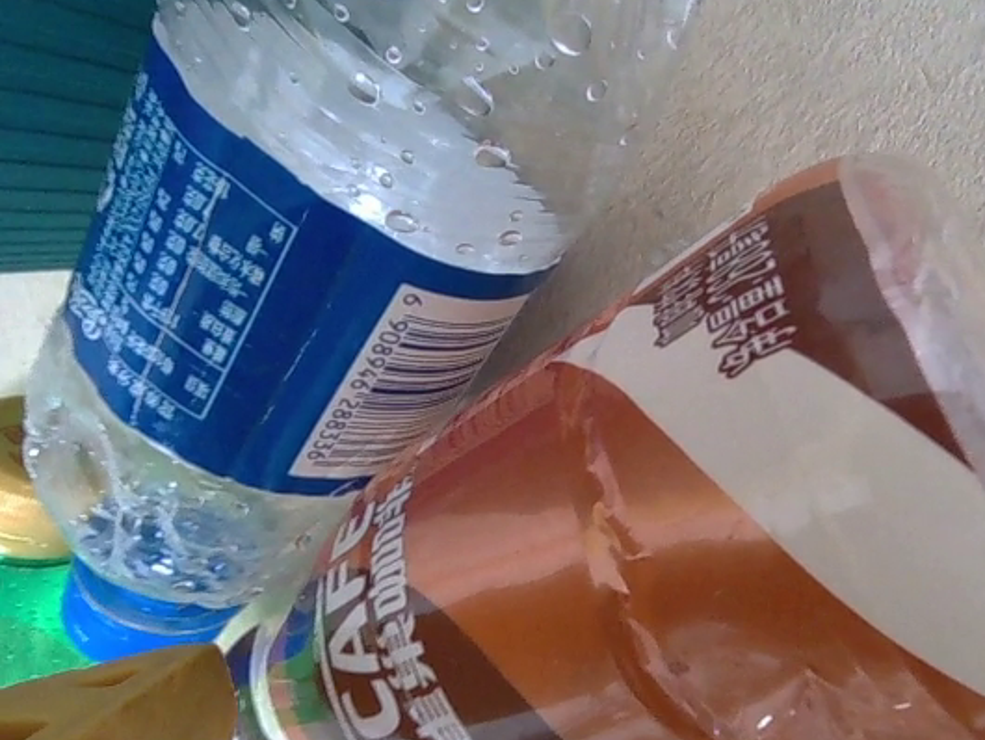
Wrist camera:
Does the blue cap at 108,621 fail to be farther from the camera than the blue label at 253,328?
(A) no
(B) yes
A
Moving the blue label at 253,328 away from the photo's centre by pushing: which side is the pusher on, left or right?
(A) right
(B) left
A
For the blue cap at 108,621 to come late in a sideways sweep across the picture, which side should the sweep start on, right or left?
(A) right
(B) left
A
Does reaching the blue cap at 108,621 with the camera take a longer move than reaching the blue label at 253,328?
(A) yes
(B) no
A
